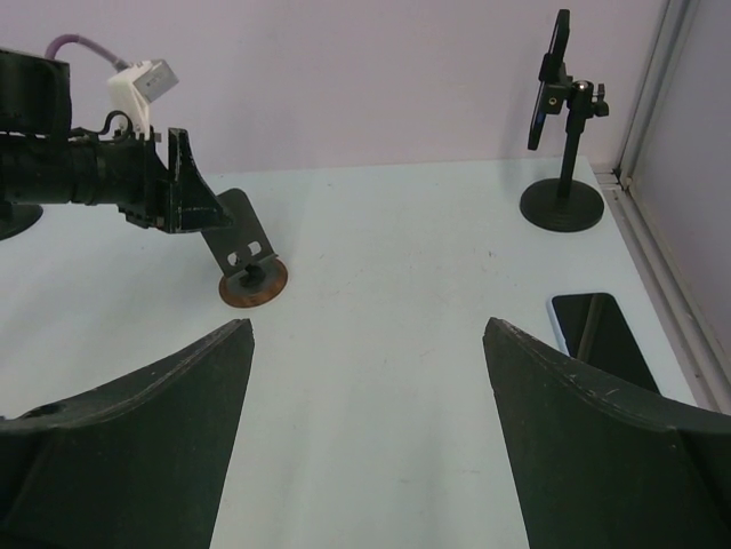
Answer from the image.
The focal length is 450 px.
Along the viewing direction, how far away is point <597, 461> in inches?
approximately 2.9 inches
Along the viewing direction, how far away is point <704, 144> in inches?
approximately 20.5 inches
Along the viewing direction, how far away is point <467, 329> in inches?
approximately 19.9 inches
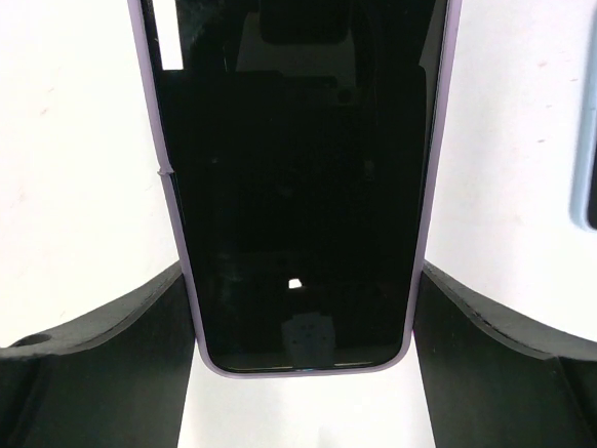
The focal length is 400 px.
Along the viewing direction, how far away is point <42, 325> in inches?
approximately 12.4 inches
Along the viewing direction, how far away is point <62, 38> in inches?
approximately 10.7 inches
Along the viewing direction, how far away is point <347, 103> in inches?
approximately 3.8 inches
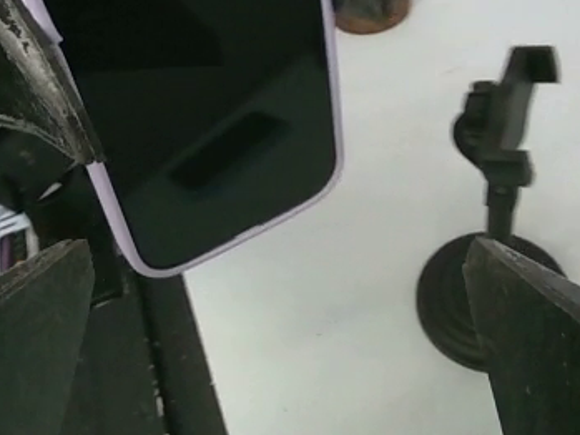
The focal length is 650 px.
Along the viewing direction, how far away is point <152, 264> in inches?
approximately 7.3 inches
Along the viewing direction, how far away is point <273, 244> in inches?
approximately 22.1 inches
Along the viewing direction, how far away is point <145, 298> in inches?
approximately 21.6 inches
